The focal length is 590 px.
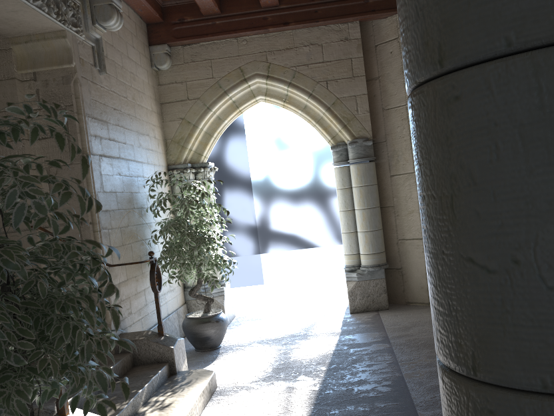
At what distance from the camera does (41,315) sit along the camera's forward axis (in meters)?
1.85

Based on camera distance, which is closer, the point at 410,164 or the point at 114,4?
the point at 114,4

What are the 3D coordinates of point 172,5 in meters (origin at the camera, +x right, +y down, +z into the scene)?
(-1.04, -2.02, 5.99)

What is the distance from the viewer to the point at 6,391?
1617mm

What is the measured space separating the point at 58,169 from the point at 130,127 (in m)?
1.08

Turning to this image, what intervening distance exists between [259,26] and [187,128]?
49.4 inches

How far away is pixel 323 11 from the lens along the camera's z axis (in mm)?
5875

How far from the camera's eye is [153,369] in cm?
398

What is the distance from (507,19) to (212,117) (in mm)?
5923

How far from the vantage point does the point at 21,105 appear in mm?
4120

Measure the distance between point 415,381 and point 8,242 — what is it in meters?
2.76

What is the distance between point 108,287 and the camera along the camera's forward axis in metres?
1.78

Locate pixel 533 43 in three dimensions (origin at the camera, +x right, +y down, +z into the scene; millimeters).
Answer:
(167, -107, 382)

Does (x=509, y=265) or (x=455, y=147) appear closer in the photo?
(x=509, y=265)

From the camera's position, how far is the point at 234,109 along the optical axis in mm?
6259

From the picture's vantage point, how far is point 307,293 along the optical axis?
25.4ft

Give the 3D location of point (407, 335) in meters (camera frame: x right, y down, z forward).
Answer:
(1.08, 1.05, 4.81)

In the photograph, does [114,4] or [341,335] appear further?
[341,335]

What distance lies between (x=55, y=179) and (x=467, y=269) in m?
1.57

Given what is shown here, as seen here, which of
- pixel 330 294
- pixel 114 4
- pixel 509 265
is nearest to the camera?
pixel 509 265

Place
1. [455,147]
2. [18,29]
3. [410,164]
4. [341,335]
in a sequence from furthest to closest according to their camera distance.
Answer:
1. [410,164]
2. [341,335]
3. [18,29]
4. [455,147]

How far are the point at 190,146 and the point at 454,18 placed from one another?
19.4 ft

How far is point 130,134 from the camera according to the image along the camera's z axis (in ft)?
16.7
